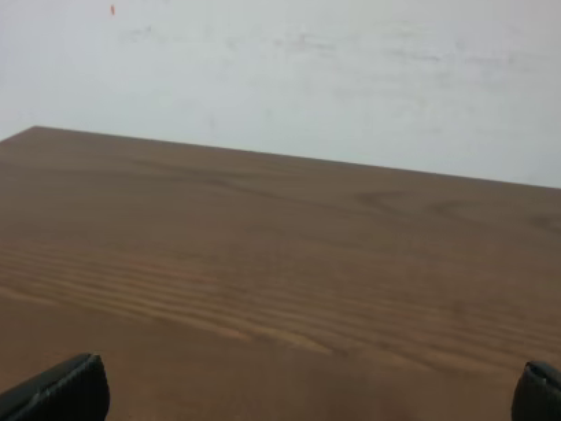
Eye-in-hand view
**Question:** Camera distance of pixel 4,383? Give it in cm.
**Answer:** It's about 29.7cm away.

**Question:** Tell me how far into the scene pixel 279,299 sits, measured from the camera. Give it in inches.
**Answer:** Roughly 14.6in from the viewpoint.

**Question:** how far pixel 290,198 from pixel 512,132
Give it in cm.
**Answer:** roughly 32.2cm

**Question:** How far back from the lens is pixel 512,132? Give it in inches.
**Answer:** I'd estimate 23.2in.

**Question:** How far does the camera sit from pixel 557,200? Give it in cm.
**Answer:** The camera is 53.4cm from pixel 557,200.

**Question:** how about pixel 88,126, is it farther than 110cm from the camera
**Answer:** nope

